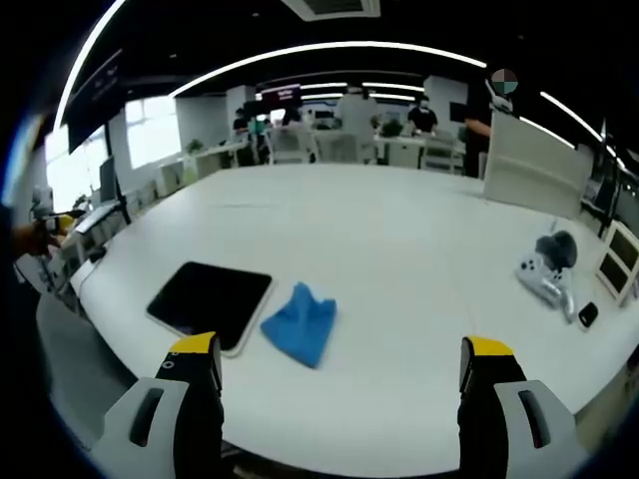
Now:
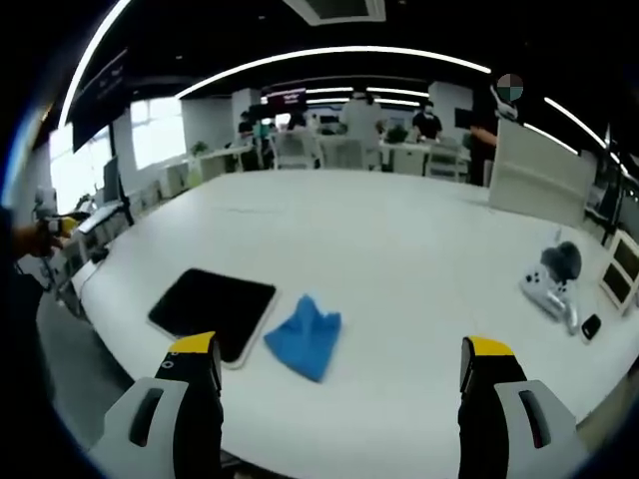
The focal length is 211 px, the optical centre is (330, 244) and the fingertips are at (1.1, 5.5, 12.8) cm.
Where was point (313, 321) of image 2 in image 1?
[309, 309]
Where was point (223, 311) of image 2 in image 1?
[220, 302]
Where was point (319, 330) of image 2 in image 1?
[315, 318]
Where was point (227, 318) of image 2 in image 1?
[224, 309]
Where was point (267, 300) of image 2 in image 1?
[263, 290]
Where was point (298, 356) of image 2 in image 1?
[294, 344]
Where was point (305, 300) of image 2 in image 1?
[300, 288]
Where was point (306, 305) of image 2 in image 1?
[301, 293]
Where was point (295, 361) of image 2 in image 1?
[291, 348]
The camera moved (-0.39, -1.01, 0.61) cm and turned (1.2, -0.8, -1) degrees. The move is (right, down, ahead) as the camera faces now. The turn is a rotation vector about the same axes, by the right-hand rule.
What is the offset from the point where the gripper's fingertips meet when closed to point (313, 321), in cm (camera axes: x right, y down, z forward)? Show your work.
Match in image 1: (309, 309)
Lens distortion: small
With the camera's turn undone = (309, 309) rotated by (-1.2, 0.8, 1) degrees = (311, 313)
Parallax in y = 313 - 321 = -8 px, too small to triangulate
Depth ≈ 26.7 cm
Right of the camera ≈ -2.3 cm
Down from the camera ≈ 10.2 cm
Offset = (right, down, depth) - fingertips = (-2.3, 10.2, 26.7) - (1.1, 5.5, 12.8) = (-3.4, 4.7, 13.9) cm
Between the fingers? no
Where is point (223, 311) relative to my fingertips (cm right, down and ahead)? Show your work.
Match in image 1: (220, 302)
Lens distortion: too large to triangulate
Depth ≈ 29.0 cm
Right of the camera ≈ -17.0 cm
Down from the camera ≈ 10.6 cm
Offset = (right, down, depth) - fingertips = (-17.0, 10.6, 29.0) - (1.1, 5.5, 12.8) = (-18.1, 5.1, 16.2) cm
Between the fingers? no
